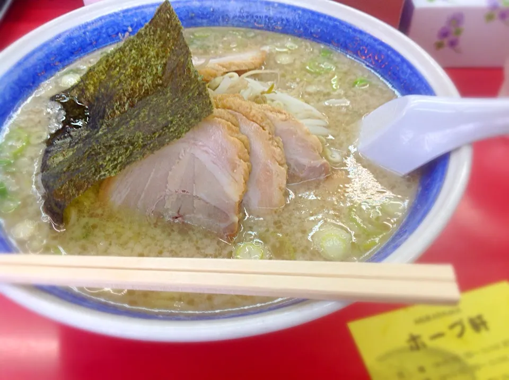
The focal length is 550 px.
### 3 cm of clearance, enough for the chopped green onion at pixel x=332, y=241? Yes or no?
yes

### Measure how far the chopped green onion at pixel x=332, y=241 and the sliced chashu pork at pixel x=190, y=178 are from each other. (Unit: centimetres) Just the number.
6.6

